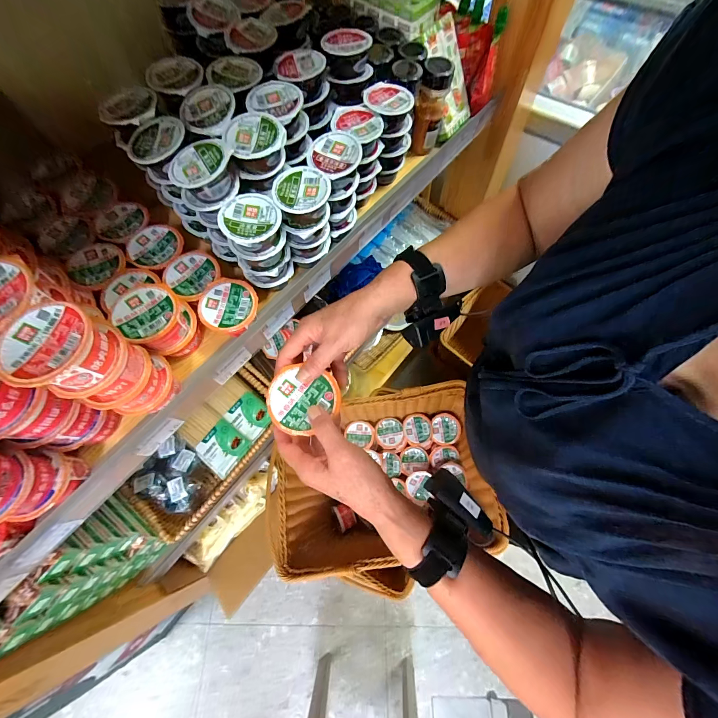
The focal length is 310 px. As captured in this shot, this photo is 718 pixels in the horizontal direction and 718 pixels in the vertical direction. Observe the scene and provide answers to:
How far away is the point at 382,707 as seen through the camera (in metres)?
0.997

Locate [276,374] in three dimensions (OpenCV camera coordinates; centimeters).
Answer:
(-8.8, 1.7, 33.5)

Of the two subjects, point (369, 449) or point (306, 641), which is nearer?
point (369, 449)

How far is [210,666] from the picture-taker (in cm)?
105.2

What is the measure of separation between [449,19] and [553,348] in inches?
23.83

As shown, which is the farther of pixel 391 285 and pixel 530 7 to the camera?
pixel 530 7

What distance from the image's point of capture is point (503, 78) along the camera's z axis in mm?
577

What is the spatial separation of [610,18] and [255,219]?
1715mm

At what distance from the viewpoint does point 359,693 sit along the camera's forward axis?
0.999 metres

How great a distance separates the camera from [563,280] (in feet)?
0.700

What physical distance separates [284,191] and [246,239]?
3.23 inches

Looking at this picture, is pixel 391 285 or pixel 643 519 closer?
pixel 643 519

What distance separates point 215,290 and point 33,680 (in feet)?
2.030

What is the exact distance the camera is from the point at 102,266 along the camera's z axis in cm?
43.1

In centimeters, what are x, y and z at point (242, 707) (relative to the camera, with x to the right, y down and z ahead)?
(-38.0, 113.9, 102.4)

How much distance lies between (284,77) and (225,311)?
0.316m

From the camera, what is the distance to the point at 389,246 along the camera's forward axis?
35.15 inches

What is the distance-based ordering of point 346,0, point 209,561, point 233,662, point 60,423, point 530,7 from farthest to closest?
point 233,662
point 209,561
point 346,0
point 530,7
point 60,423

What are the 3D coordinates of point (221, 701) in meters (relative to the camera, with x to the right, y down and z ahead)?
(-0.451, 1.126, 1.029)

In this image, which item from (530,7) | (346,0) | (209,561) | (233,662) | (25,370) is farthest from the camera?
(233,662)

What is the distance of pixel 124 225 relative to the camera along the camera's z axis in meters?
0.457

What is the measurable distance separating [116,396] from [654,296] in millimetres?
443

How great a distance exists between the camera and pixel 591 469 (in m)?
0.189
